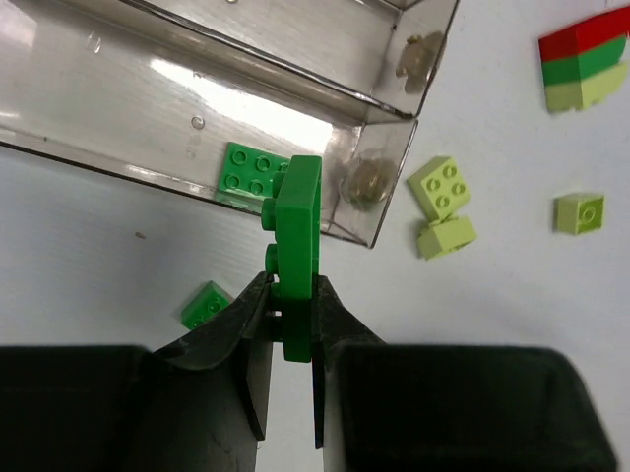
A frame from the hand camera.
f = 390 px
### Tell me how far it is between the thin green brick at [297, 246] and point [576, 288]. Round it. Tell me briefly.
About 40 cm.

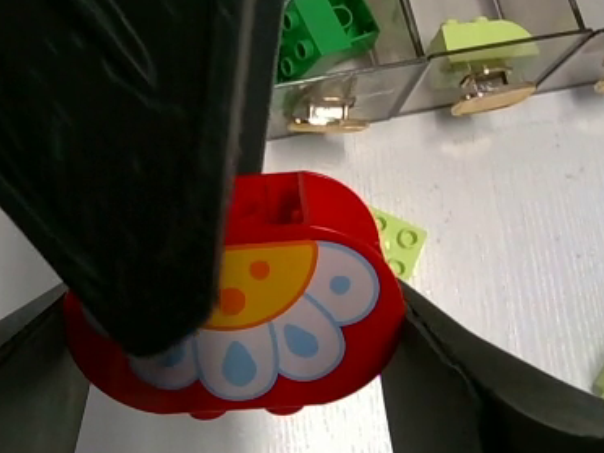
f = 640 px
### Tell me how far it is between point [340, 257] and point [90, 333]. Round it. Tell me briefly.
About 5 cm.

